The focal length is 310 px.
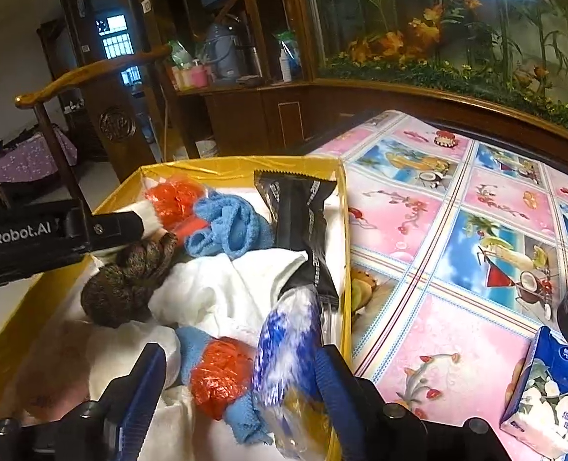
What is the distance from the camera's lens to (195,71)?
163.7 cm

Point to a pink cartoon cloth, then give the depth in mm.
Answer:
[469,224], 283 mm

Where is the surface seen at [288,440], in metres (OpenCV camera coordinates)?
(0.005, 0.087, 0.106)

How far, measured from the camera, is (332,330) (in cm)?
18.1

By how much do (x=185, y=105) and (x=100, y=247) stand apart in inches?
81.70

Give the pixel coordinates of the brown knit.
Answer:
(129, 279)

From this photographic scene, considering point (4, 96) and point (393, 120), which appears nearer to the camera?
point (393, 120)

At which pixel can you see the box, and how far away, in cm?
(239, 163), 32.3 cm

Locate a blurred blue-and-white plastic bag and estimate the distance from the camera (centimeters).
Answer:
[286,348], 11.9 centimeters

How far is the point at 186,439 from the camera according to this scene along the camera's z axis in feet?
0.370

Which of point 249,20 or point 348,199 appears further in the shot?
point 249,20

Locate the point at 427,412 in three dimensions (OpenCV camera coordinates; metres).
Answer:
(0.087, 0.098, 0.138)

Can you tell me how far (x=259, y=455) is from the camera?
4.87 inches

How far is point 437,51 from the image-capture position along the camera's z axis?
0.996 metres

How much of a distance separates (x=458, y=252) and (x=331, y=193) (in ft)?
0.424

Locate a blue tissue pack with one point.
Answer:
(548, 393)

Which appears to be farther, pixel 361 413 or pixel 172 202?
pixel 172 202

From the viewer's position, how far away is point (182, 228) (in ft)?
0.763

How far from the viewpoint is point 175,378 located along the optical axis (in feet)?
0.446

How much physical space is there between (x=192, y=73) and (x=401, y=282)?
1.862 m

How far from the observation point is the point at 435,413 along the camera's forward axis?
137 mm

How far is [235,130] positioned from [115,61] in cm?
99.4
